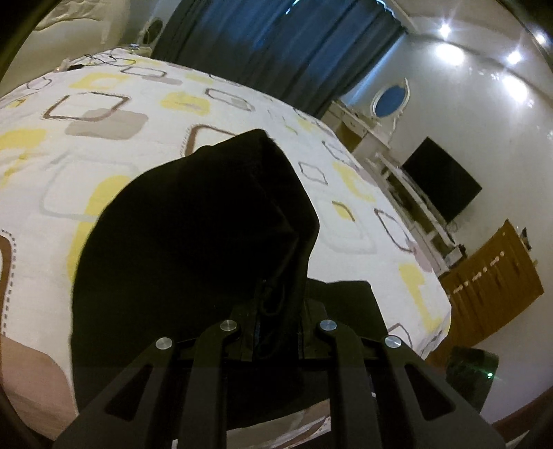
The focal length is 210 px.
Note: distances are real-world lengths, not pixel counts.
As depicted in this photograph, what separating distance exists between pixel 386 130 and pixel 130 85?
9.163 ft

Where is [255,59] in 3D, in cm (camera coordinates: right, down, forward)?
(-30.0, -225.5, 212.2)

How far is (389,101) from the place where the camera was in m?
2.27

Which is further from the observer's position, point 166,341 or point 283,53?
point 283,53

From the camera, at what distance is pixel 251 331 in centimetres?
7.4

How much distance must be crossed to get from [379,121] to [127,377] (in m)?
3.15

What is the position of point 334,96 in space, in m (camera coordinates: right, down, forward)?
(0.891, -2.118, 2.796)

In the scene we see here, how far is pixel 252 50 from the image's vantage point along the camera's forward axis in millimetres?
2008

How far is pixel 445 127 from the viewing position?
5.238 feet

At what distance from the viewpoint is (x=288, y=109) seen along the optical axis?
1.30 meters

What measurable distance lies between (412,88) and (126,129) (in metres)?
3.16

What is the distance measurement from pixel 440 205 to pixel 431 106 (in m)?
1.36

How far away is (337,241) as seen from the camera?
470mm

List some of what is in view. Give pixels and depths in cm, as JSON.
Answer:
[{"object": "TV", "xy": [439, 179], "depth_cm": 153.3}]

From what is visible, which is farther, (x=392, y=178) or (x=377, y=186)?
(x=392, y=178)

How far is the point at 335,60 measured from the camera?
7.488 ft

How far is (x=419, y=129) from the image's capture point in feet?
6.24

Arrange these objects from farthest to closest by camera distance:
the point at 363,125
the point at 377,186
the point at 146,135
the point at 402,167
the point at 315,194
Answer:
the point at 363,125, the point at 402,167, the point at 377,186, the point at 315,194, the point at 146,135
